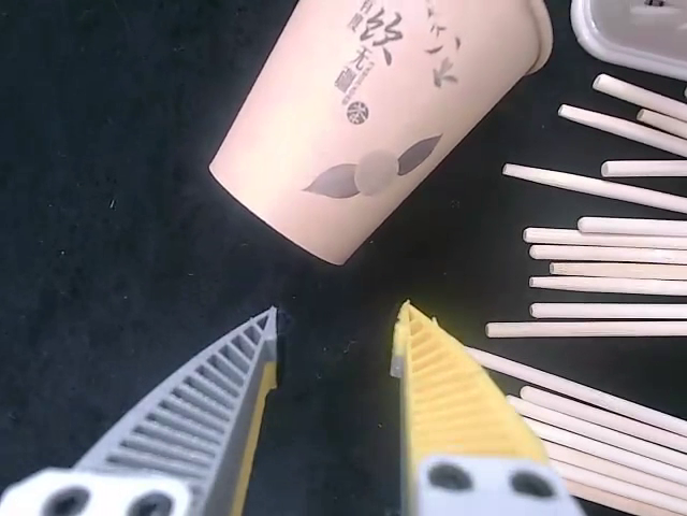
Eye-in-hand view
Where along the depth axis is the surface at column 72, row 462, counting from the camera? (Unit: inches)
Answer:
Close to 7.4 in.
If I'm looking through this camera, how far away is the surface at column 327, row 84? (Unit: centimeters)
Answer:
About 12.5 cm.
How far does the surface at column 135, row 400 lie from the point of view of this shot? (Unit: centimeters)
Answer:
Roughly 18.7 cm from the viewpoint.
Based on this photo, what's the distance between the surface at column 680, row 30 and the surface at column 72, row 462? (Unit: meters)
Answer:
Around 0.265 m.
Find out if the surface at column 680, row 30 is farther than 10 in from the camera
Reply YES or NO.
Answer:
NO
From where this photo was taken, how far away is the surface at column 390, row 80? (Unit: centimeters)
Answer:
About 12.3 cm from the camera.
